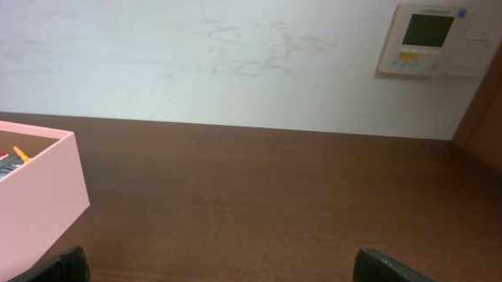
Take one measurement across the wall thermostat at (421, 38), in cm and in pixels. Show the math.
Physical size ≈ 14.2 cm
Endpoints: (388, 37), (462, 41)
Size in the image = √((462 − 388)² + (41 − 37)²) = 74 px
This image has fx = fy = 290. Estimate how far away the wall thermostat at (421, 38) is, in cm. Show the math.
Distance = focal length × physical size ÷ size in the image = 290 × 14.2 ÷ 74 = 55.6 cm
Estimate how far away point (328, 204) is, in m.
0.41
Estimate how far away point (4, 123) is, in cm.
33.8
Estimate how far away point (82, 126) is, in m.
0.57
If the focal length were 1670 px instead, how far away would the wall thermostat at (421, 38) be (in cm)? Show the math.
Distance = focal length × physical size ÷ size in the image = 1670 × 14.2 ÷ 74 = 320.5 cm
